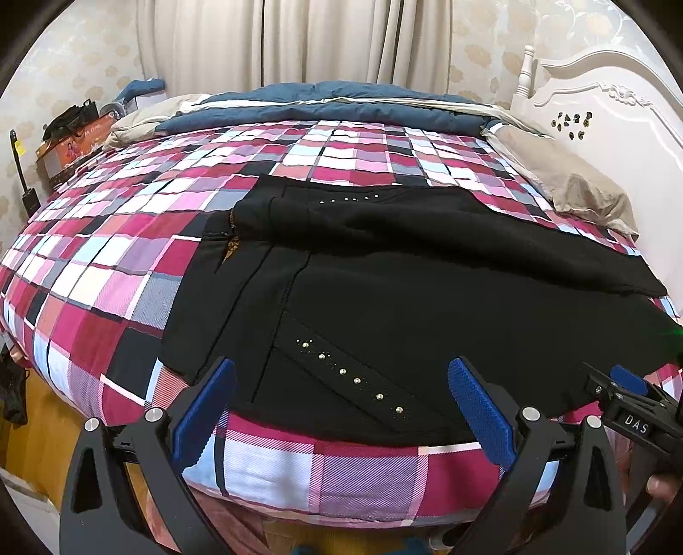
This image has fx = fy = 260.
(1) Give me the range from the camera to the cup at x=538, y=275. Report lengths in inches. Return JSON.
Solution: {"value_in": null}
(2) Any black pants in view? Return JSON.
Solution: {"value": true}
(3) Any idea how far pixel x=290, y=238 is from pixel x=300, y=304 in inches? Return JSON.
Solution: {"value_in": 3.1}
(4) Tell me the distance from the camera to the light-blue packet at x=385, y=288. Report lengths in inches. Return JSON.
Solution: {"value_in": null}
